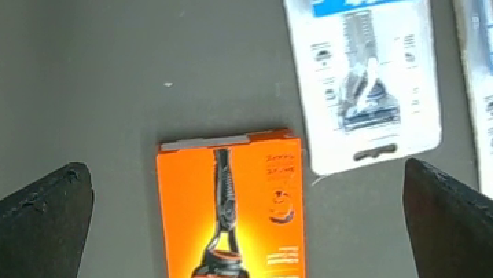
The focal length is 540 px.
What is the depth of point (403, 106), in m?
0.40
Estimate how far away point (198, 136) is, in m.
0.39
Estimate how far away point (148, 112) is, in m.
0.38
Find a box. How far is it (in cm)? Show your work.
Position in the image: (232, 218)
Edges: (167, 273), (304, 260)
Apparent span = √((304 − 167)² + (273 − 260)²) = 138 px
Physical span ≈ 9.9 cm
Depth = focal length × physical span / apparent span = 540 × 9.9 / 138 = 38.7 cm
